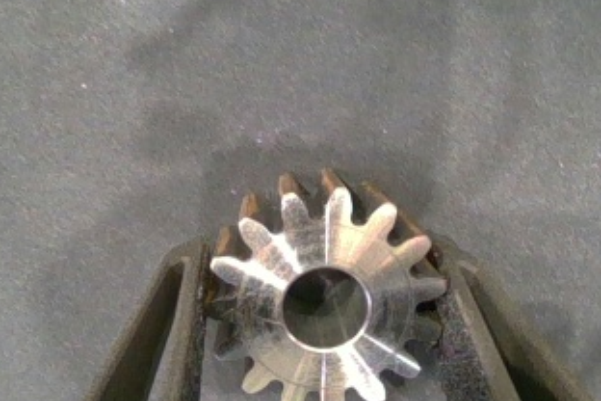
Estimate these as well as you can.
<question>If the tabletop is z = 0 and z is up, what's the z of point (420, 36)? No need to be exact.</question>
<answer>0 cm</answer>
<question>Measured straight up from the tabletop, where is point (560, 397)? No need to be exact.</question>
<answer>5 cm</answer>
